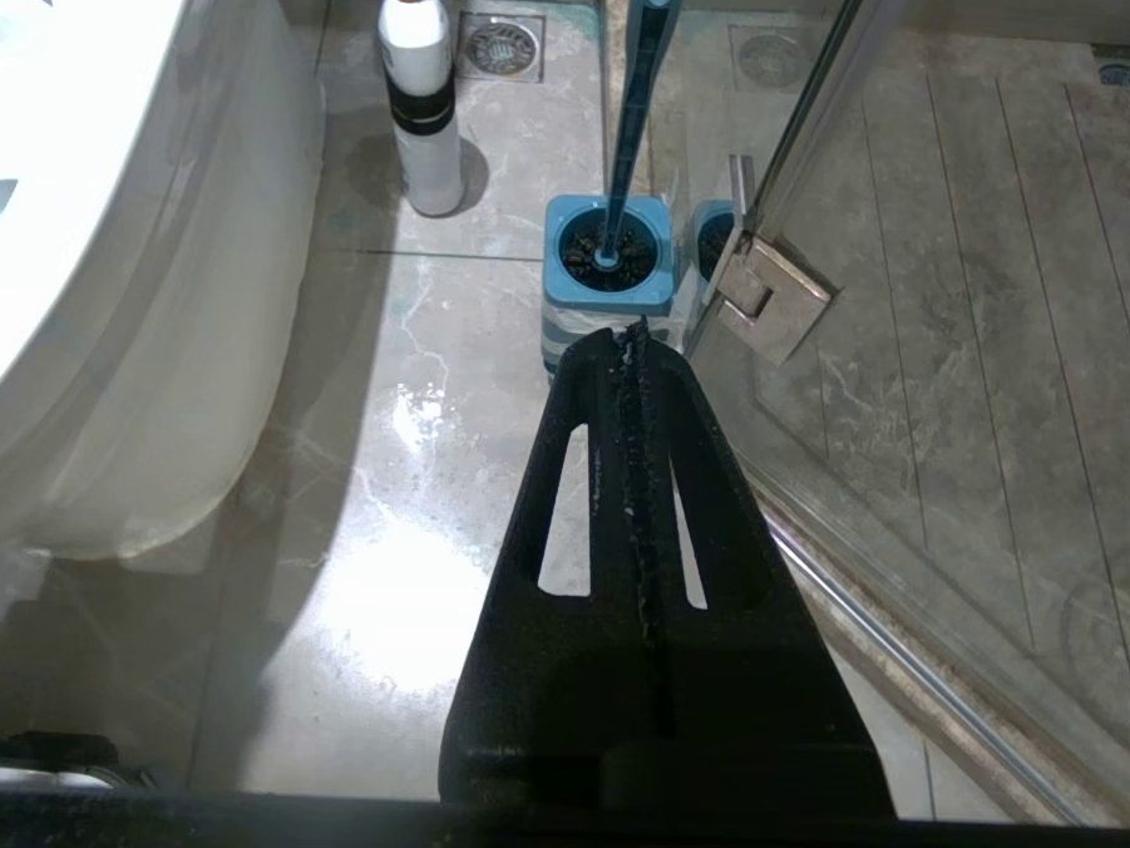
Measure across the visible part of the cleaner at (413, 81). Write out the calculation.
True size ≈ 5.7 cm
Opposite edges: (387, 85), (453, 77)
Size in the image = √((453 − 387)² + (85 − 77)²) = 66 px
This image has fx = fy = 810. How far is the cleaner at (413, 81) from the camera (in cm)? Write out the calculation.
Distance from the camera = focal length × true size ÷ size in the image = 810 × 5.7 ÷ 66 = 70.0 cm
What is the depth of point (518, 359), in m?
0.79
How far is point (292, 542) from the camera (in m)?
0.70
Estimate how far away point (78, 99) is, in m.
0.38
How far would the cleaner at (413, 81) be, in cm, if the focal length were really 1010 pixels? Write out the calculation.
Distance from the camera = focal length × true size ÷ size in the image = 1010 × 5.7 ÷ 66 = 87.2 cm
